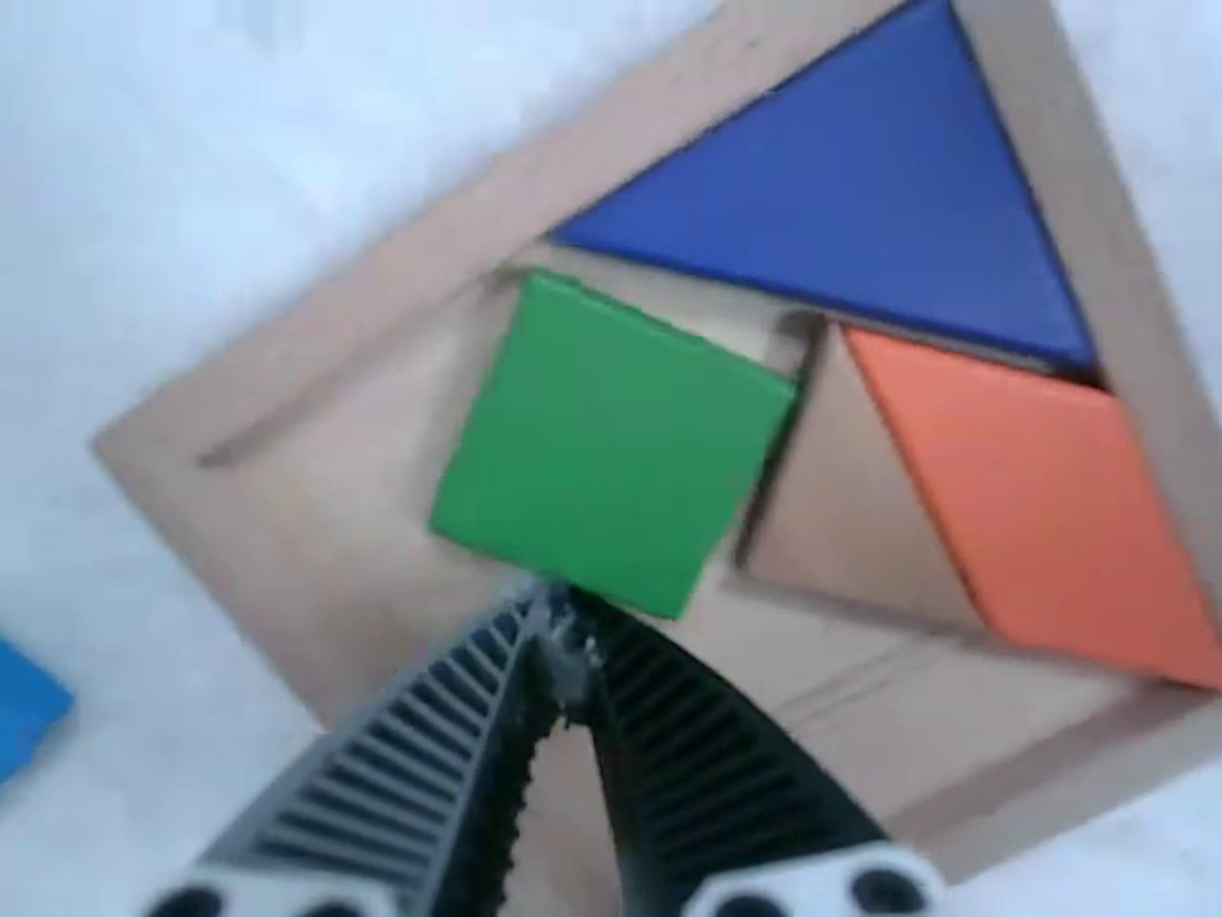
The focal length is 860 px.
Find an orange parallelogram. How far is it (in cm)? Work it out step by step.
Location: (1041, 507)
Edge pixels: (947, 550), (1140, 457)
Size in the image = √((1140 − 947)² + (550 − 457)²) = 214 px
Actual size ≈ 2.6 cm
Distance = focal length × actual size / size in the image = 860 × 2.6 / 214 = 10.4 cm
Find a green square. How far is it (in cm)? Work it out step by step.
Location: (611, 442)
Edge pixels: (478, 393), (738, 509)
Size in the image = √((738 − 478)² + (509 − 393)²) = 285 px
Actual size ≈ 3.6 cm
Distance = focal length × actual size / size in the image = 860 × 3.6 / 285 = 10.9 cm
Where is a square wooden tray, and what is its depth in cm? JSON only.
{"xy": [289, 365], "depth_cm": 10.9}
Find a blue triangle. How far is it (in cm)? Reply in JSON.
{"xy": [860, 190], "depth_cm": 9.9}
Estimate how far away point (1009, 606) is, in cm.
11.4
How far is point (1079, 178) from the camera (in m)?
0.099
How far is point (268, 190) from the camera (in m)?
0.108
